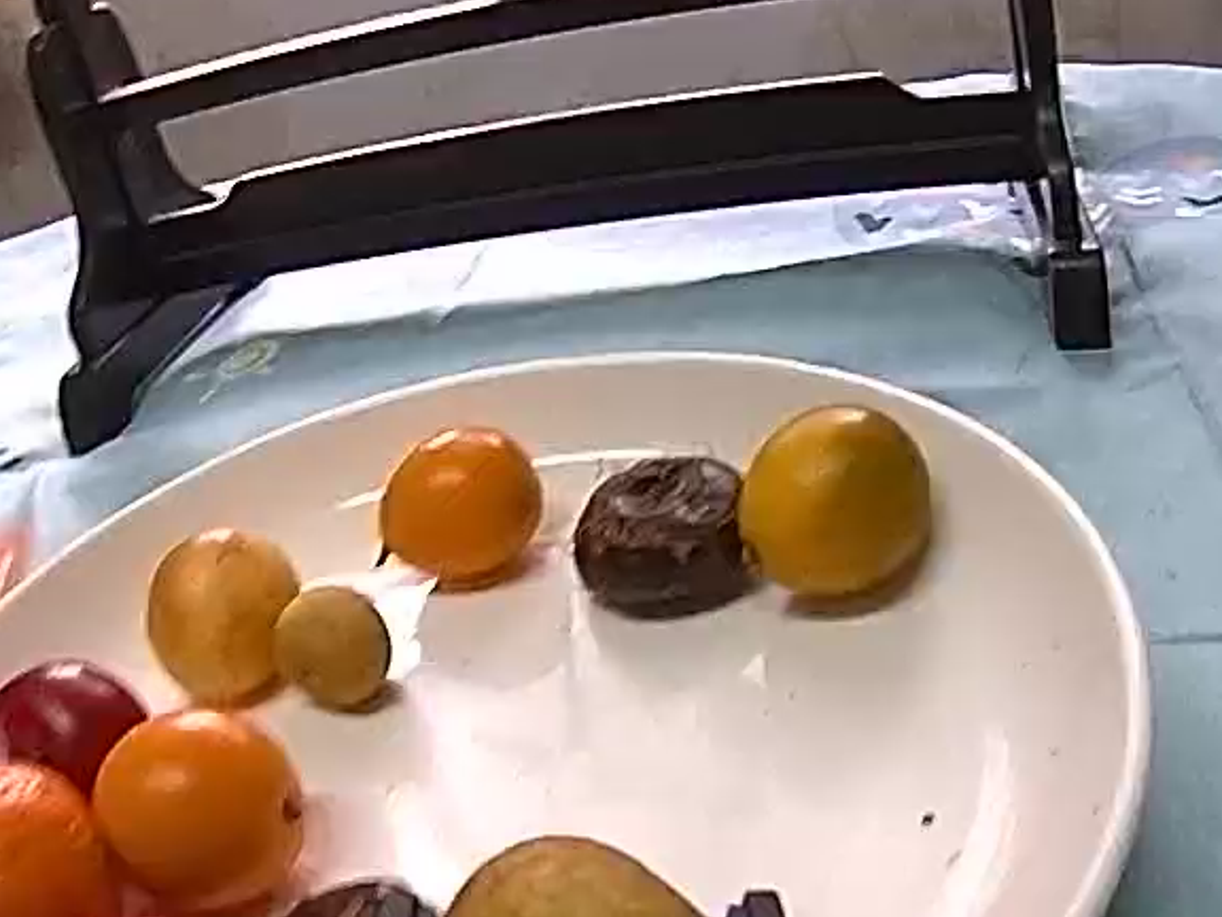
Query: I'm curious how wide the small yellow fruit located at (836, 508) is.
Result: My estimate is 4.0 centimetres.
Query: Quick check: how far is the white plate located at (930, 765) from the small yellow fruit located at (836, 508)?
Result: My estimate is 5.7 centimetres.
